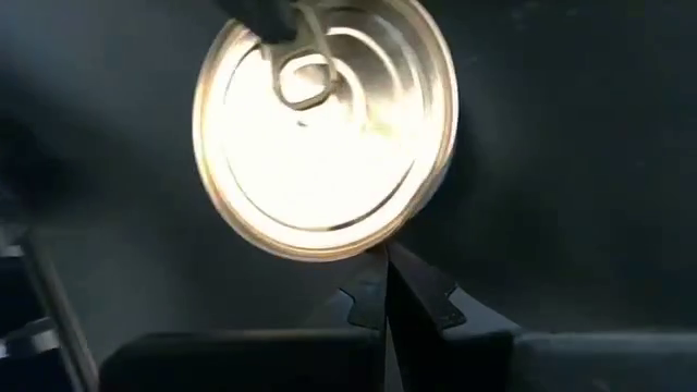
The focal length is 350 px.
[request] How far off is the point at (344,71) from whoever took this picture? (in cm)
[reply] Approximately 11.4 cm.
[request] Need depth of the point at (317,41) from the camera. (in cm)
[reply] Approximately 11.2 cm.
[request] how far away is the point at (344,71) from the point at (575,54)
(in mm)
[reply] Approximately 79 mm.
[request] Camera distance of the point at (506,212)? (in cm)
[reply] Approximately 12.8 cm.
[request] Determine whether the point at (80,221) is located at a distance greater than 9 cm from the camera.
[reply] Yes.
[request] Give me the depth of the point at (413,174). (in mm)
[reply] Approximately 110 mm.
